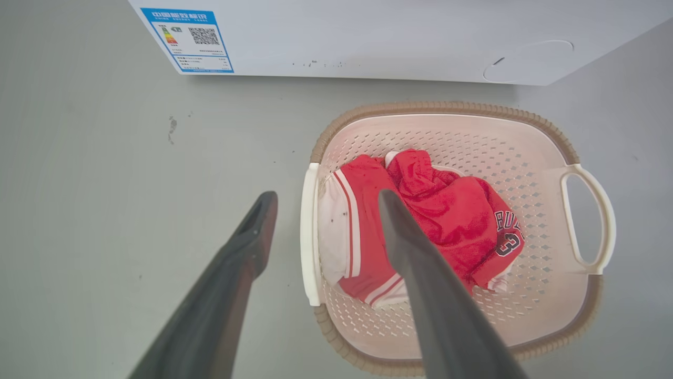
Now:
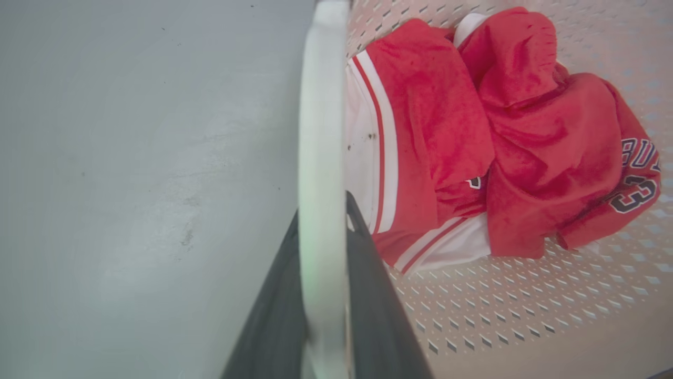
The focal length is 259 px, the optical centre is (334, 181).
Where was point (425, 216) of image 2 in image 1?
moved
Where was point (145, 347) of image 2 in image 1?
out of view
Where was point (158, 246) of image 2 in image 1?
out of view
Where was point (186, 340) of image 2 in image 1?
out of view
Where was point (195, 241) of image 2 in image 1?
out of view
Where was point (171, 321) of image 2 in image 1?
out of view
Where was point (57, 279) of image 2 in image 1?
out of view
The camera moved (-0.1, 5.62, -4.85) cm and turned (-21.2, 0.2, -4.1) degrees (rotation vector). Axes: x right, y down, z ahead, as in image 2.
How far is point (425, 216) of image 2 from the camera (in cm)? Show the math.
Match in image 1: it moved, so can't triangulate
Depth by eye ≈ 21.0 cm
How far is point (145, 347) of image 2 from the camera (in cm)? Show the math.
Match in image 1: out of view, so can't triangulate
Depth by eye ≈ 23.9 cm
